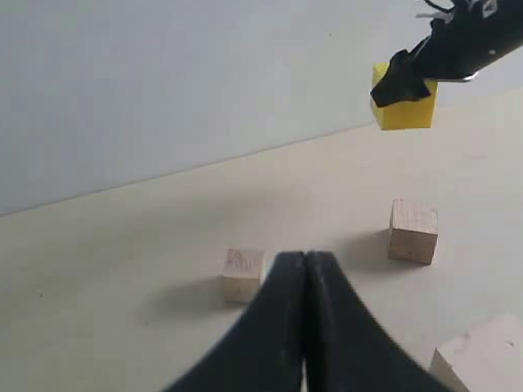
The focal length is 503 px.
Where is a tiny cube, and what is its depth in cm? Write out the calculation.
Pixel: (242, 274)
Opposite edges: (243, 304), (245, 250)
Span in pixels = √((245 - 243)² + (304 - 250)²) = 54 px
True span ≈ 5.5 cm
Depth = focal length · true span / span in pixels = 503 · 5.5 / 54 = 51.2 cm
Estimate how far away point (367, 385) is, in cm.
6.7
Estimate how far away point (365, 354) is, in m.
0.075
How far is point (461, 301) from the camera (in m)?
0.531
